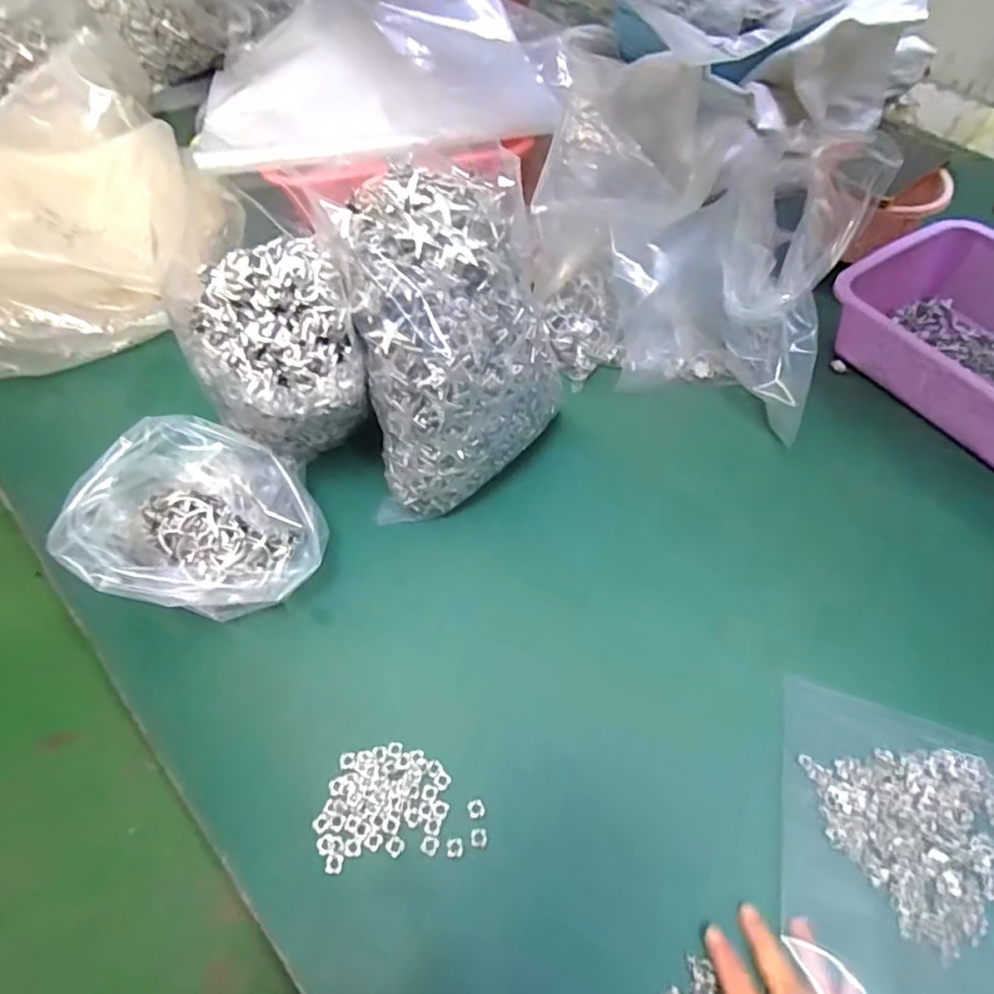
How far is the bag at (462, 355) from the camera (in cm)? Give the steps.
Endpoints: (402, 160), (469, 499)
Actual size ≈ 25.5 cm
Size in pixels = √((469 − 402)² + (499 − 160)²) = 346 px
Focal length ≈ 630 px
Distance = focal length × actual size / size in pixels = 630 × 25.5 / 346 = 46.4 cm
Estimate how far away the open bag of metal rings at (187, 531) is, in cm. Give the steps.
Endpoints: (46, 537), (328, 535)
Actual size ≈ 20.0 cm
Size in pixels = √((328 − 46)² + (537 − 535)²) = 282 px
Distance = focal length × actual size / size in pixels = 630 × 20.0 / 282 = 44.7 cm
